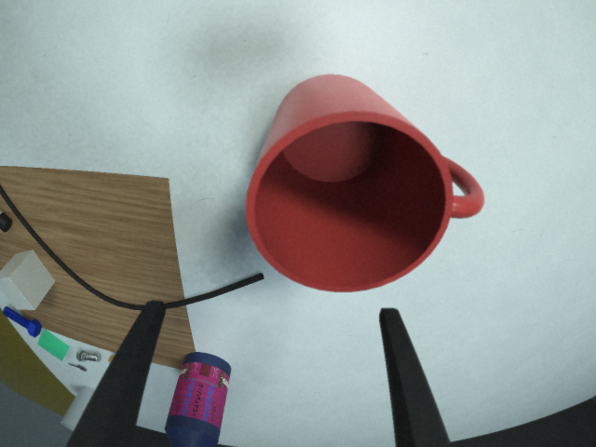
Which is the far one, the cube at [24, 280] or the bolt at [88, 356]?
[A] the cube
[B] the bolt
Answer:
[B]
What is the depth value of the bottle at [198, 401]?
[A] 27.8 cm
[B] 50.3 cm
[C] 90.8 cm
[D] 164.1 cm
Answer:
[A]
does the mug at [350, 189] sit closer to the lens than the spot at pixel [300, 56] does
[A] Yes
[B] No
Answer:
[B]
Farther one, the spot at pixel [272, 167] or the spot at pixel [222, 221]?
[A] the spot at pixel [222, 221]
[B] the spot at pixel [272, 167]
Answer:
[A]
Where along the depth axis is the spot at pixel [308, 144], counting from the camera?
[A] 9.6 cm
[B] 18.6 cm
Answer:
[B]
